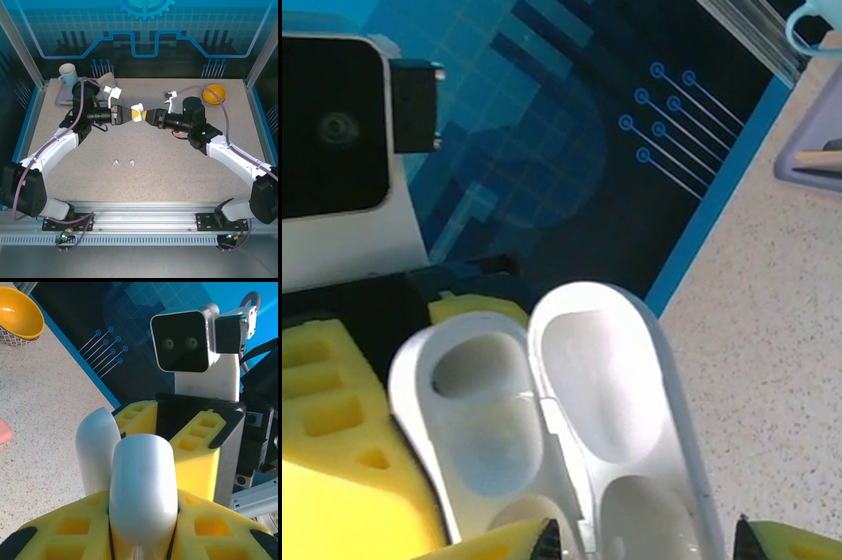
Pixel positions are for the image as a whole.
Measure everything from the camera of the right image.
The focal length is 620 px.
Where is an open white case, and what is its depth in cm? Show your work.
Pixel: (620, 410)
Edge pixels: (443, 515), (696, 444)
Size in pixels = sqrt((696 - 443)^2 + (515 - 444)^2) = 263 px
True size ≈ 4.0 cm
Distance = focal length * true size / size in pixels = 620 * 4.0 / 263 = 9.4 cm
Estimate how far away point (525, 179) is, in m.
0.69
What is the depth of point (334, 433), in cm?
10.4
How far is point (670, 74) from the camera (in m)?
0.74
